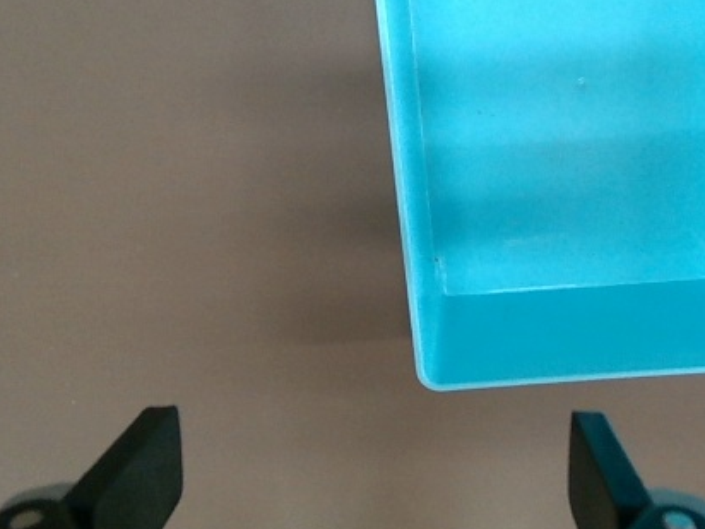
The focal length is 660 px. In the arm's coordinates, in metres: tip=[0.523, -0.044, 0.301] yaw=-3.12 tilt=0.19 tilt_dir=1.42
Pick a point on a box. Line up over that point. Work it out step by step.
Box: at (611, 362)
Where the gripper would land: (416, 159)
Gap right in the image ~ 0.117 m
Gap up in the image ~ -0.114 m
Image right, in the arm's axes = (cos(yaw), sin(yaw)) = (cos(-3.12), sin(-3.12)) = (-1.000, -0.022)
Image up, in the arm's axes = (-sin(yaw), cos(yaw)) = (0.022, -1.000)
Move = gap right * image right + gap up * image up = 0.117 * (-1.000, -0.022) + (-0.114) * (0.022, -1.000) = (-0.120, 0.111) m
New position = tip + move = (0.523, -0.044) + (-0.120, 0.111) = (0.403, 0.067) m
Length of the move = sqrt((-0.120)**2 + 0.111**2) = 0.163 m
Lined up before moving (within 0.02 m)? 0.163 >= 0.02, so no
